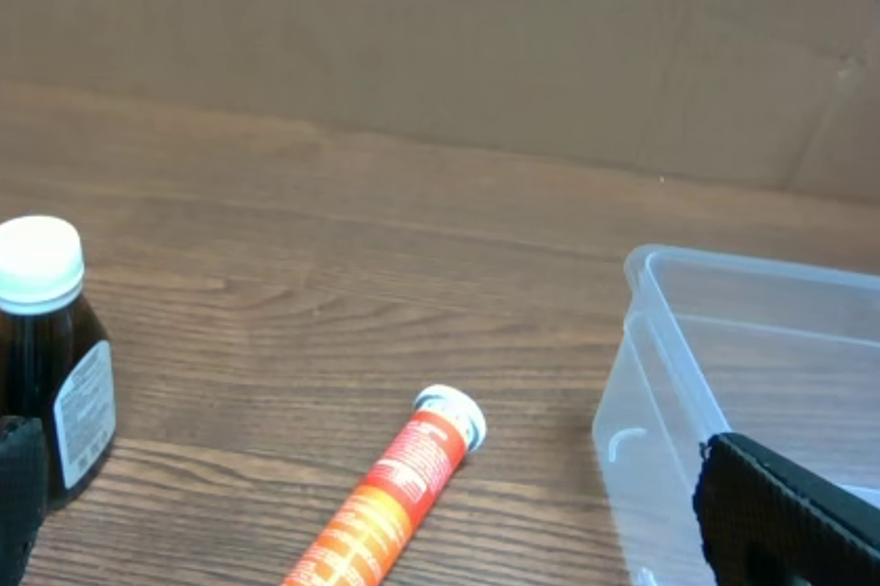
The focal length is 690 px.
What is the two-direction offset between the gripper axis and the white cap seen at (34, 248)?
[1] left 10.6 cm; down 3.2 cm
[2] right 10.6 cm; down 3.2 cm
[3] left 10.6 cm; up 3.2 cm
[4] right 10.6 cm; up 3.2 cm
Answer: [1]
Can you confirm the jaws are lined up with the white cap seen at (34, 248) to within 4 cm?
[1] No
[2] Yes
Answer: [1]
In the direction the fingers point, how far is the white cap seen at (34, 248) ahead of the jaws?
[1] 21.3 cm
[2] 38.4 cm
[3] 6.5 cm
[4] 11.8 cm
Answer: [4]
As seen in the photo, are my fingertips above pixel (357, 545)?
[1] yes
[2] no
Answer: [1]
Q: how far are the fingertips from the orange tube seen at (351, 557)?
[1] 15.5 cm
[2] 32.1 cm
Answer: [1]
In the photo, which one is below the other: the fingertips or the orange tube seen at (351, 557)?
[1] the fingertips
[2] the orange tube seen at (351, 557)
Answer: [2]
